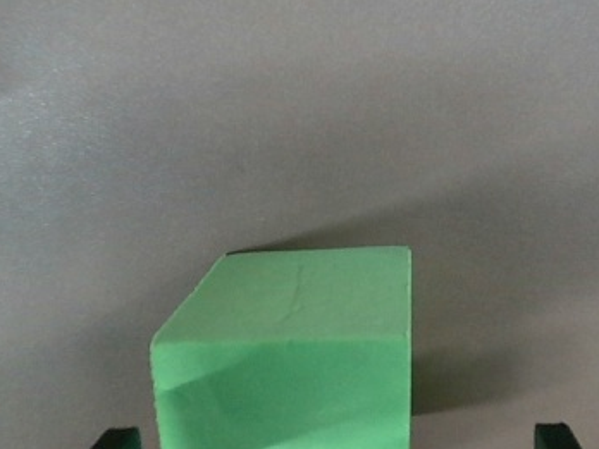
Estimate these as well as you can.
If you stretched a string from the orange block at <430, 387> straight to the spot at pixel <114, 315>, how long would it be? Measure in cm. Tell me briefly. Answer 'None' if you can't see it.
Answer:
None
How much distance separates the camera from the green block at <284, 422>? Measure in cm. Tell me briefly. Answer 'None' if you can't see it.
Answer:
I'd say 14.6 centimeters.
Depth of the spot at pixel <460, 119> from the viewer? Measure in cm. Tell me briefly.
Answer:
18.6 centimeters from the camera.
